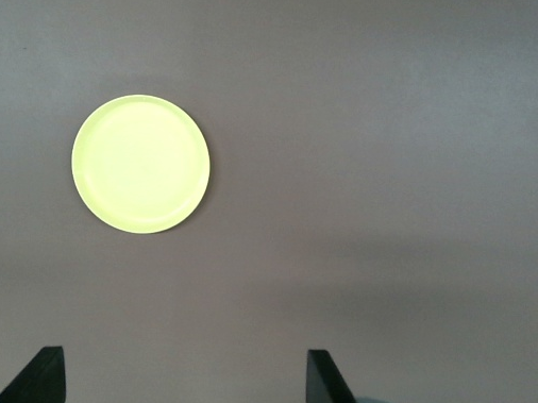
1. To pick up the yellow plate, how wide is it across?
about 18.4 cm
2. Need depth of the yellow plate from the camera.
about 56.2 cm
